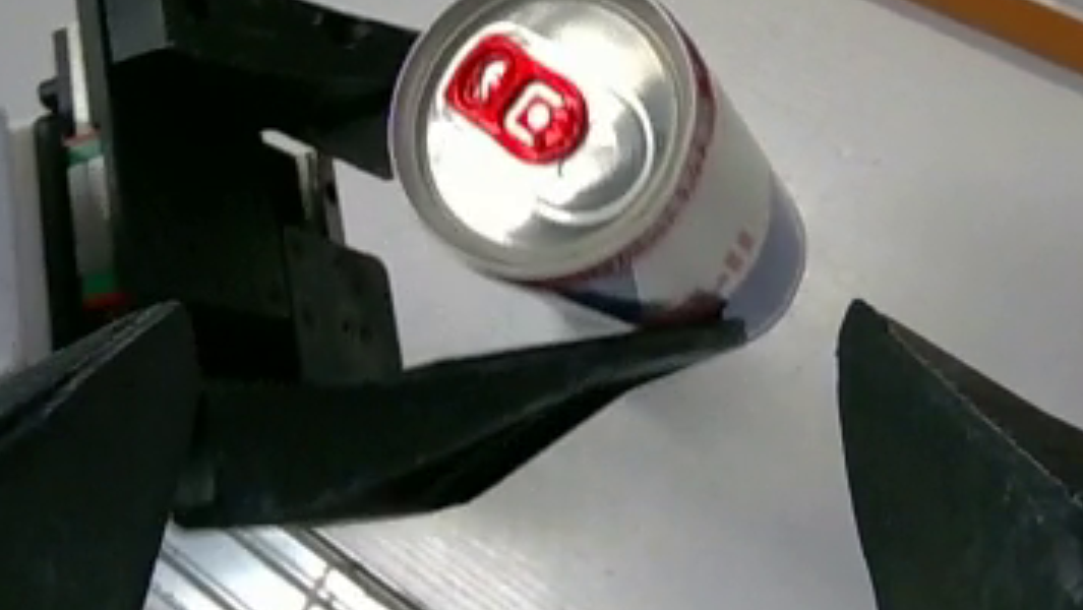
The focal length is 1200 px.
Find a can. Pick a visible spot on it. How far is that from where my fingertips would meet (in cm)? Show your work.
Where the fingertips would meet: pixel (509, 339), depth ~ 14.9 cm
Can: pixel (572, 147), depth ~ 18.9 cm
Ahead = object depth - fingertip depth = 18.9 - 14.9 = 4.0 cm
Right of the fingertips ~ 0.8 cm
Down from the fingertips ~ -2.5 cm
Straight-line distance = sqrt(ahead**2 + right**2 + down**2) = sqrt(4.0**2 + 0.8**2 + (-2.5)**2) = 4.8 cm
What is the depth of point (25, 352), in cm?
15.3
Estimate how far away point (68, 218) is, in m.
0.199
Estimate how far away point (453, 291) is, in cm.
59.6
